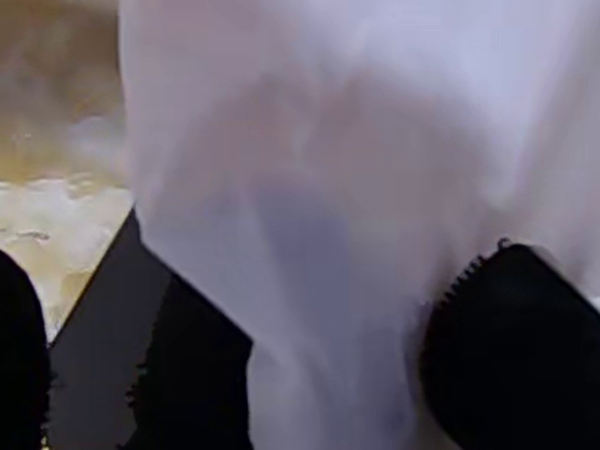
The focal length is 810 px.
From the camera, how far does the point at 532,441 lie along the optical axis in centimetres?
7.1

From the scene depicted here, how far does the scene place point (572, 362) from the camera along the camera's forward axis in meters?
0.074

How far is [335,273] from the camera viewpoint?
0.311 ft

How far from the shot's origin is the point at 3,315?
0.092 metres

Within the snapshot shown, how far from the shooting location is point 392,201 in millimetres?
96

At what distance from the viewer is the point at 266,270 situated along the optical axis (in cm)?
9.7

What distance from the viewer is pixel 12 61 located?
0.631ft

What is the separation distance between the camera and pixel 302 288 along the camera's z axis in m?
0.095

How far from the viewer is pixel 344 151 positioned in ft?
0.318

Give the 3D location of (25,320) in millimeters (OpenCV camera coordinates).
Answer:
(-32, 11, 95)
